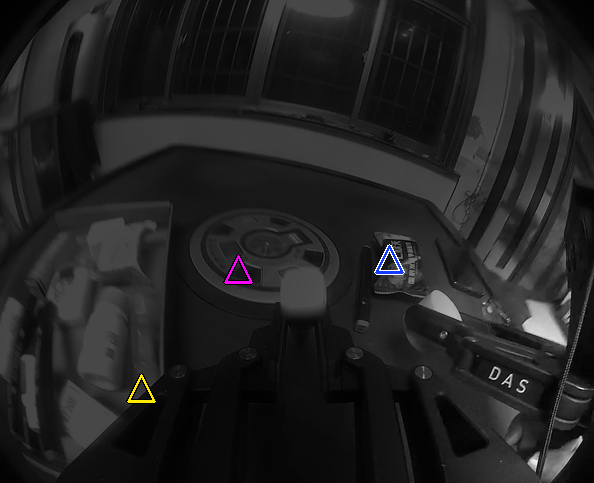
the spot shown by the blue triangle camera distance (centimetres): 26
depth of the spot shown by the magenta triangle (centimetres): 24
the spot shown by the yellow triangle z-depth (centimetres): 11
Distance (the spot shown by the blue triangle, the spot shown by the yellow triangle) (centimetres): 28
